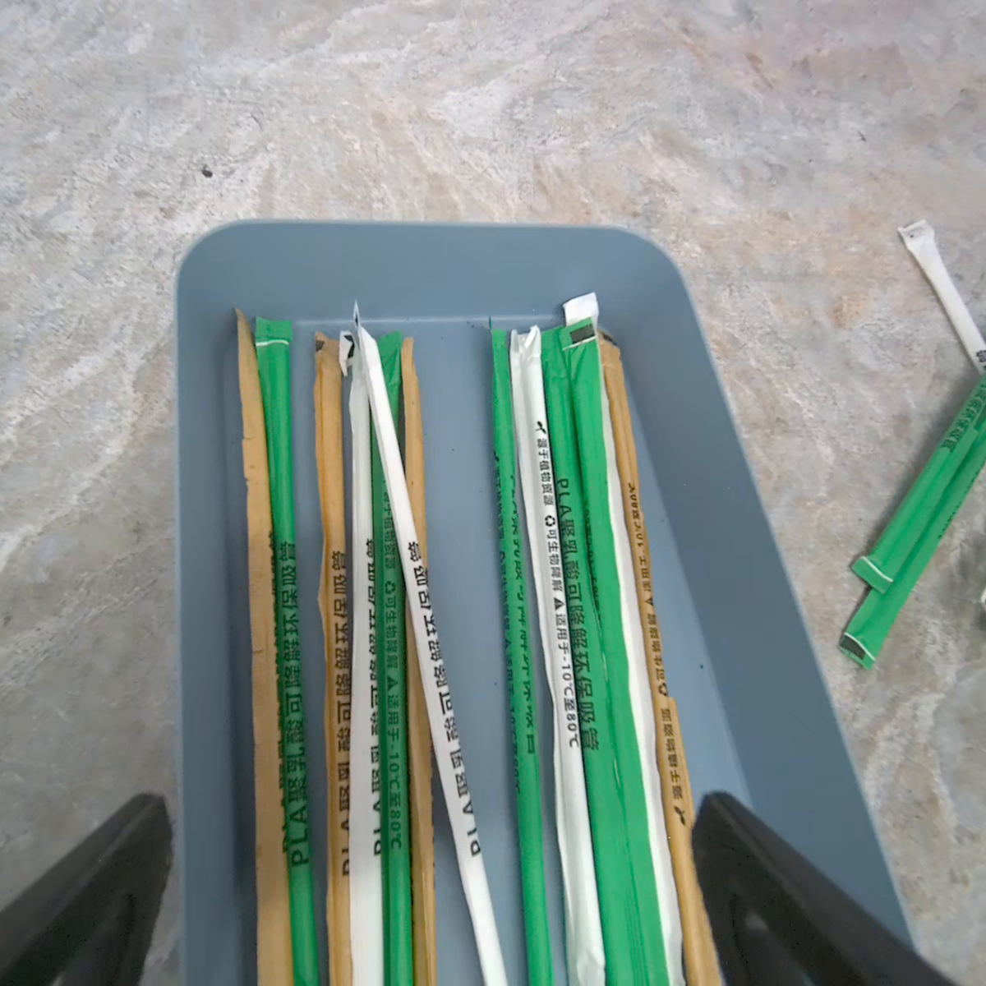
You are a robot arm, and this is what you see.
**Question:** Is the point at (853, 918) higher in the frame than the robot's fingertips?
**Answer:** No.

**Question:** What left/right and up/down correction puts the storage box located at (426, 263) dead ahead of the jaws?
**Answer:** 0.5 centimeters to the left, then 6.8 centimeters up.

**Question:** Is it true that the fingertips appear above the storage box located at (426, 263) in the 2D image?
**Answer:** No.

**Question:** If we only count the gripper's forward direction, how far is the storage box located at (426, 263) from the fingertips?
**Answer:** 16.2 centimeters.

